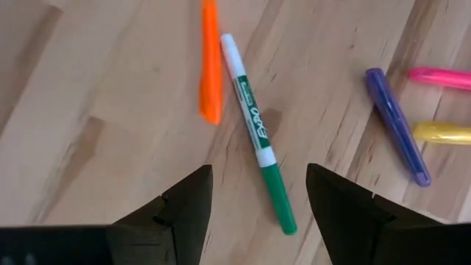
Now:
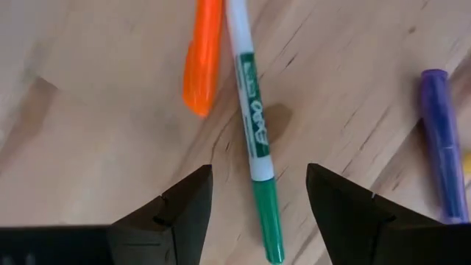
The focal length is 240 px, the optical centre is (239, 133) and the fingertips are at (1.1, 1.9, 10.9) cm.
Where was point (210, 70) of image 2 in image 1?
[218, 91]
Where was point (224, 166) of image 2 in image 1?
[237, 161]
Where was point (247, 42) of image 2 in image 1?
[241, 69]
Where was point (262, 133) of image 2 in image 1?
[262, 130]
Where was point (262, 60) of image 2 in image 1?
[253, 79]
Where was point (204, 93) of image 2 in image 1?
[215, 108]
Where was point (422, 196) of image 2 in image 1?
[392, 163]
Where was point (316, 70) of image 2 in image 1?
[292, 81]
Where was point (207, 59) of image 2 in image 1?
[215, 85]
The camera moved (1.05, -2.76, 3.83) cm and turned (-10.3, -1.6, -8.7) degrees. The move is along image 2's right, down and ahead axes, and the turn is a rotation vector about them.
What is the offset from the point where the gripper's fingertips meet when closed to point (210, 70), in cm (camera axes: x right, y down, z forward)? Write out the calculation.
In image 1: (218, 91)
Lens distortion: small
With the camera's turn undone = (218, 91) rotated by (10.3, 1.6, 8.7) degrees = (234, 42)
Disparity in y = 42 − 70 = -28 px
Pixels from centre = 42 − 133 = -91 px
Depth = (focal length × move down − pixels from centre × move ahead) ÷ disparity = (240 × (-2.76) − (-91) × 3.83) ÷ (-28) = (-662.4 − (-348.53)) ÷ (-28) = -313.87 ÷ (-28) = 11.2 cm
Right of the camera = (x − centre x) × depth ÷ focal length = (210 − 239) × 11.2 ÷ 240 = -1.4 cm
Down from the camera = (y − centre y) × depth ÷ focal length = (70 − 133) × 11.2 ÷ 240 = -2.9 cm
From the fingertips = (right, down, depth) − fingertips = (-1.4, -2.9, 11.2) − (1.1, 1.9, 10.9) = (-2.5, -4.8, 0.3) cm
Would closing now pinch that exact spot? no
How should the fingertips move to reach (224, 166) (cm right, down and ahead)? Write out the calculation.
In image 1: (237, 161)
Lens distortion: small
With the camera's turn undone = (237, 161) rotated by (10.3, 1.6, 8.7) degrees = (243, 118)
Disparity in y = 118 − 166 = -48 px
Pixels from centre = 118 − 133 = -15 px
Depth = (focal length × move down − pixels from centre × move ahead) ÷ disparity = (240 × (-2.76) − (-15) × 3.83) ÷ (-48) = (-662.4 − (-57.45)) ÷ (-48) = -604.95 ÷ (-48) = 12.6 cm
Right of the camera = (x − centre x) × depth ÷ focal length = (224 − 239) × 12.6 ÷ 240 = -0.8 cm
Down from the camera = (y − centre y) × depth ÷ focal length = (166 − 133) × 12.6 ÷ 240 = 1.7 cm
From the fingertips = (right, down, depth) − fingertips = (-0.8, 1.7, 12.6) − (1.1, 1.9, 10.9) = (-1.9, -0.2, 1.7) cm
Would closing now pinch that exact spot? no
